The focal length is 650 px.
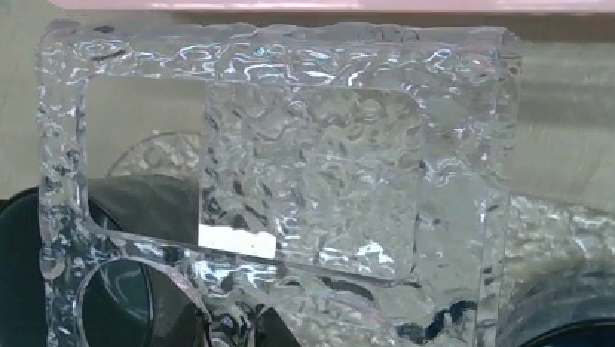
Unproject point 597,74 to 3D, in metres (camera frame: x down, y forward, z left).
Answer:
(-0.040, 0.272, -0.117)

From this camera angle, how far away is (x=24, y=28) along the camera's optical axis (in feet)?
1.17

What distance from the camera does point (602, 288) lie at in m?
0.23

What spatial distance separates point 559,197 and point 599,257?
2.9 cm

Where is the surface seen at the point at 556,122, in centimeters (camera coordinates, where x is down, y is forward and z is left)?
(-2.1, 27.9, -10.2)

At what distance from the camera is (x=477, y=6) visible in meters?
0.20

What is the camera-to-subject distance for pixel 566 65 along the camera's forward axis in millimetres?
275

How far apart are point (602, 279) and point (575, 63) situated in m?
0.09

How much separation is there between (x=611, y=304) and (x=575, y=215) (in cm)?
7.5

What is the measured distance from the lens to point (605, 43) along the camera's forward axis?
27.0 centimetres

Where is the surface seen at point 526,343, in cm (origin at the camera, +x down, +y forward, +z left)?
(5.1, 20.4, -6.5)

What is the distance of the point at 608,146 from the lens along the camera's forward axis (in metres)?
0.27

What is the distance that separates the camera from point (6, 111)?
14.45 inches

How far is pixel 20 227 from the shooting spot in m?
0.27

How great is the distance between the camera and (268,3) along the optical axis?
0.23 metres
